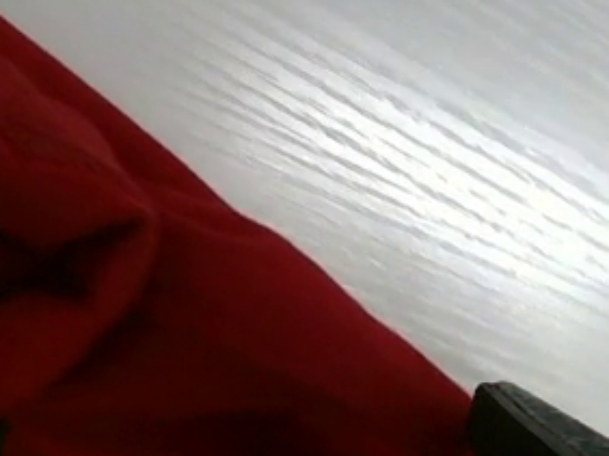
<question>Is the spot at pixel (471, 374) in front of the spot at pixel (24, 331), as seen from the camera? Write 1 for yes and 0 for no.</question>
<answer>0</answer>
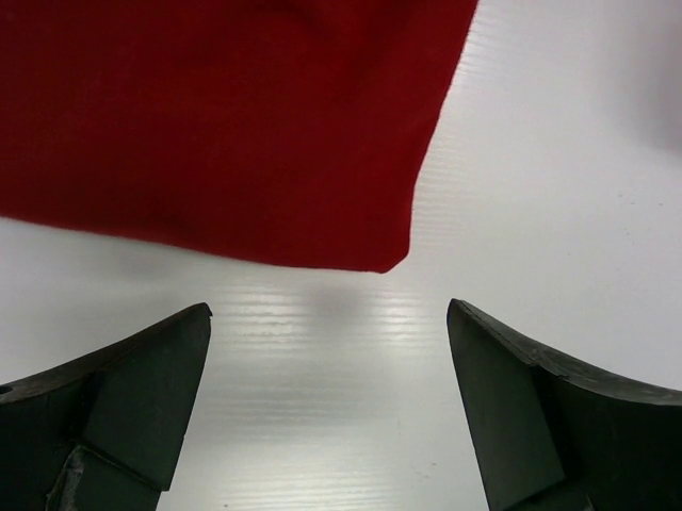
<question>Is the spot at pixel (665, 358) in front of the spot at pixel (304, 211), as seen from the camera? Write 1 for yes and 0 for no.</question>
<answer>0</answer>
